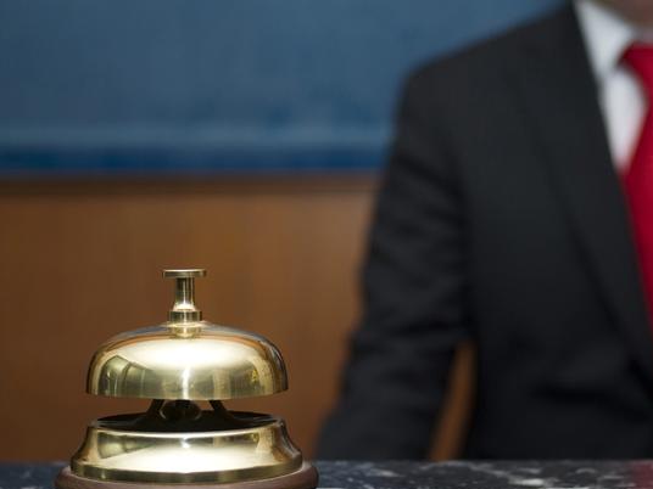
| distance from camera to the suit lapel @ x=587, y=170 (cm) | 169.7 |
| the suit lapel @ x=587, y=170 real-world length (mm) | 342 |
